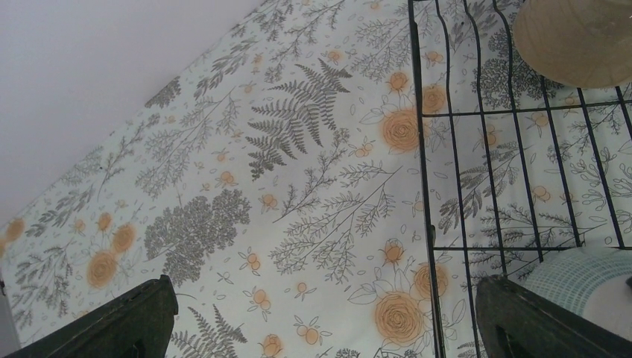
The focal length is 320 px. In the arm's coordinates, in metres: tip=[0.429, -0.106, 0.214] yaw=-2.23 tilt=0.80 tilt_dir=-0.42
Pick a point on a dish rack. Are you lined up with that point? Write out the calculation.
Dish rack: pixel (532, 253)
Going straight down, the gripper lands at: (380, 292)
Offset right in the picture ≈ 0.124 m
Offset up in the picture ≈ 0.028 m
Picture right, in the arm's axes = (cos(yaw), sin(yaw)) = (cos(-2.23), sin(-2.23)) = (-0.612, -0.790)
Picture up, in the arm's axes = (-sin(yaw), cos(yaw)) = (0.790, -0.612)
Move = offset right * picture right + offset up * picture up = 0.124 * (-0.612, -0.790) + 0.028 * (0.790, -0.612) = (-0.054, -0.115) m
New position = tip + move = (0.429, -0.106) + (-0.054, -0.115) = (0.375, -0.221) m
Length of the move = sqrt((-0.054)^2 + (-0.115)^2) = 0.127 m
Lined up (within 0.02 m)? 0.127 >= 0.02, so no
